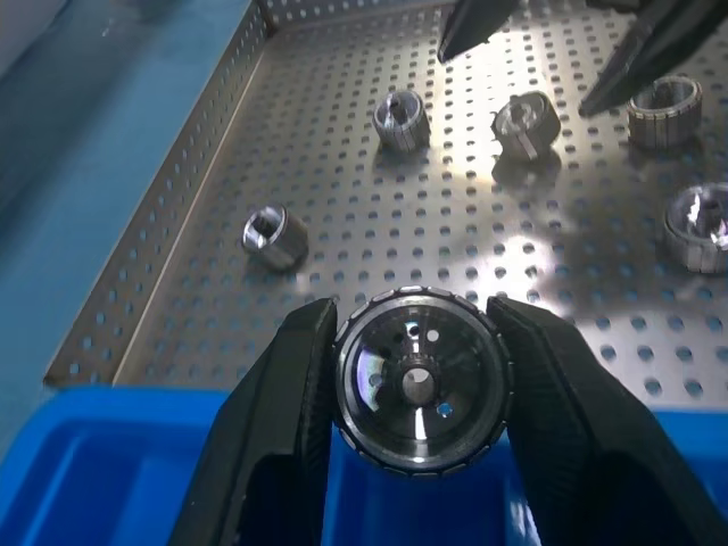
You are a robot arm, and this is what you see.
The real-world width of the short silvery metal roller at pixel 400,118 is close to 3.2 centimeters.
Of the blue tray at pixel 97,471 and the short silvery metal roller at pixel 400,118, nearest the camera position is the blue tray.
